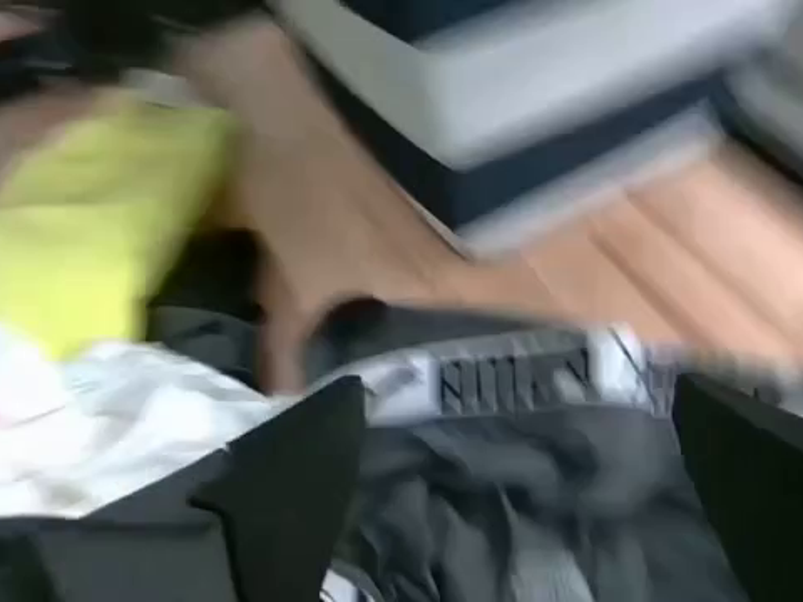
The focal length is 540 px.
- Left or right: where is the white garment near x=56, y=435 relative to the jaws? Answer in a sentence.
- From the hand's current position, the white garment near x=56, y=435 is to the left.
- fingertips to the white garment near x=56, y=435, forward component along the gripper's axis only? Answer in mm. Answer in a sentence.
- Along the tool axis, the white garment near x=56, y=435 sits beyond the tool tip by 85 mm.
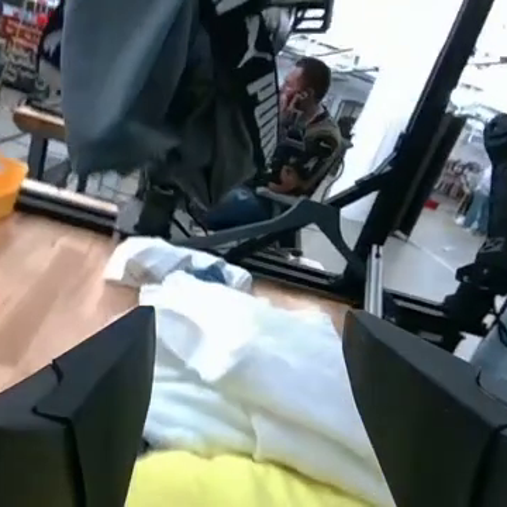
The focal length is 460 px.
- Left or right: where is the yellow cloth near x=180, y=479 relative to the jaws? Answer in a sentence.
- From the hand's current position, the yellow cloth near x=180, y=479 is to the left.
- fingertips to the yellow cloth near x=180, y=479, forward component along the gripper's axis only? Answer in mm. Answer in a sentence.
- Along the tool axis, the yellow cloth near x=180, y=479 sits beyond the tool tip by 106 mm.
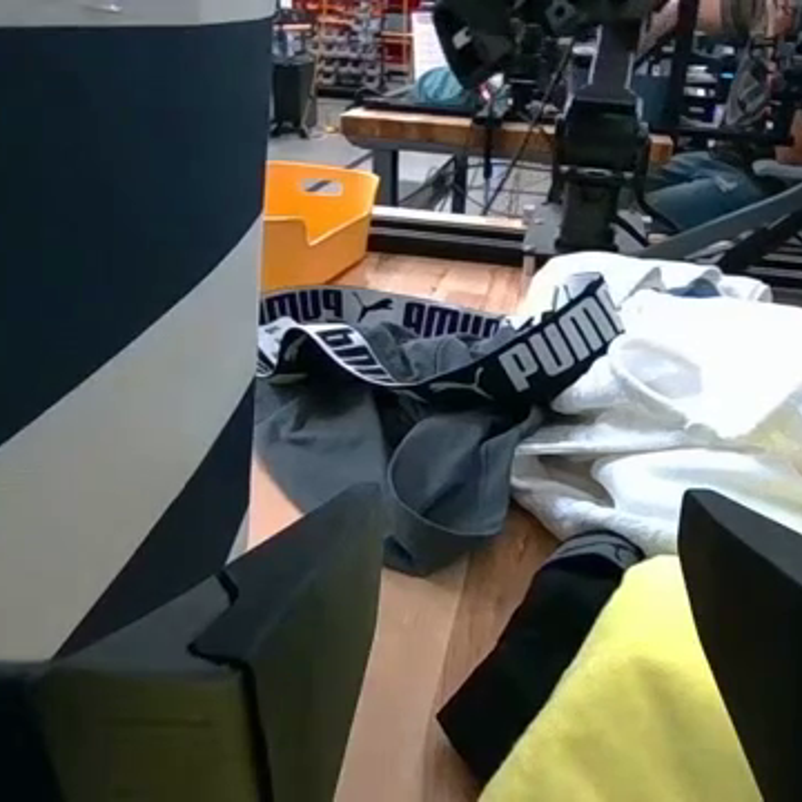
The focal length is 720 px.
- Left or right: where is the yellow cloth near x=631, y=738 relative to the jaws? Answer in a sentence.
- From the hand's current position, the yellow cloth near x=631, y=738 is to the right.
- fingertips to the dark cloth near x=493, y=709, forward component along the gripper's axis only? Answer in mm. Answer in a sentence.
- Along the tool axis, the dark cloth near x=493, y=709 sits beyond the tool tip by 106 mm.
